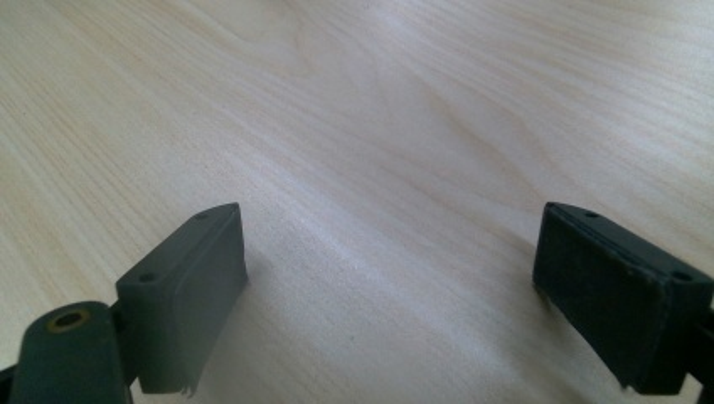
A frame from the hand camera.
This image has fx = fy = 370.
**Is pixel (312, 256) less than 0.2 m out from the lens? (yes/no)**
yes

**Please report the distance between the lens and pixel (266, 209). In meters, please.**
0.114 m

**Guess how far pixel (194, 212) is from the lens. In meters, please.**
0.115 m

